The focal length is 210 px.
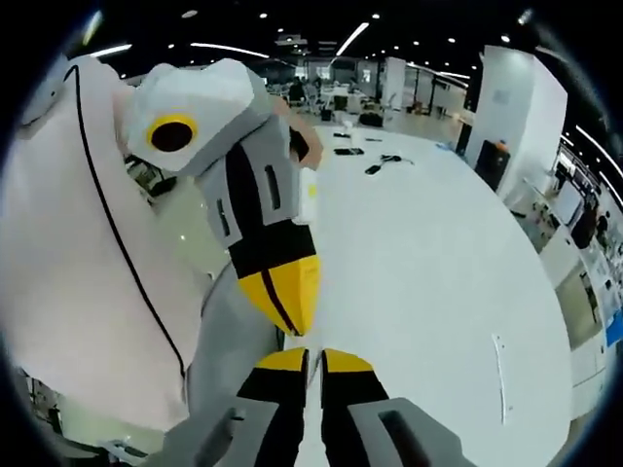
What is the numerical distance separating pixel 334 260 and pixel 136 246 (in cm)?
47.4

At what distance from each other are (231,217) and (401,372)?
1.461 feet

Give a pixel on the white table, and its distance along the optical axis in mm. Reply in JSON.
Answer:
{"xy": [427, 253], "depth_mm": 575}

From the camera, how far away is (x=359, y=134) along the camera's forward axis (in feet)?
4.314

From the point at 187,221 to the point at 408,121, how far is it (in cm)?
594.8

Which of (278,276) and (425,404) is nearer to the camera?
(278,276)

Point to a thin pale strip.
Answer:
(498,375)

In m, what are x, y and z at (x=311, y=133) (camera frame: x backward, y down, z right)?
(-0.134, -0.086, -0.001)

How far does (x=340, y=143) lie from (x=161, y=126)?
1279mm

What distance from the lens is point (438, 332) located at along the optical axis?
41.1 centimetres

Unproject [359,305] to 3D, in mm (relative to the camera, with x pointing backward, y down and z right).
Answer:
(-474, 130, 114)

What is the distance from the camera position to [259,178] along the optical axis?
0.112 metres

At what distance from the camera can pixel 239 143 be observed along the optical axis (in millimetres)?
112

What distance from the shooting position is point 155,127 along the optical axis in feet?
0.211

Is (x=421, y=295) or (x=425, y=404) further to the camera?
(x=421, y=295)

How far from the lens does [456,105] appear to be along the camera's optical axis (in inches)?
144.81

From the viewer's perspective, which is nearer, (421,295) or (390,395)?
(390,395)

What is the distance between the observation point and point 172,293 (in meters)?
0.227

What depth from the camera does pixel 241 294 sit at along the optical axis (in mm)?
379
